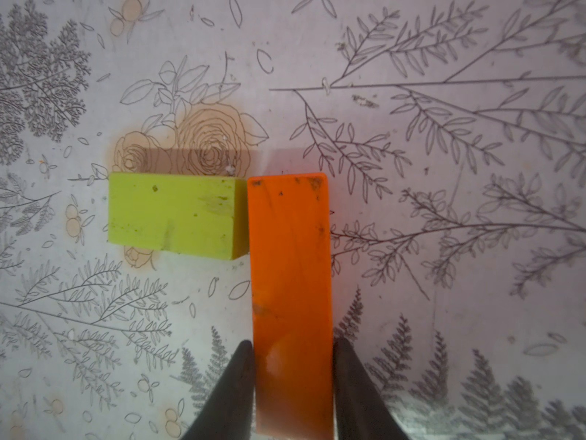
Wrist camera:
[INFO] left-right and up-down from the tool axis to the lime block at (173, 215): left 0.049 m; up 0.044 m
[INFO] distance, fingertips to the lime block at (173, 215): 0.070 m
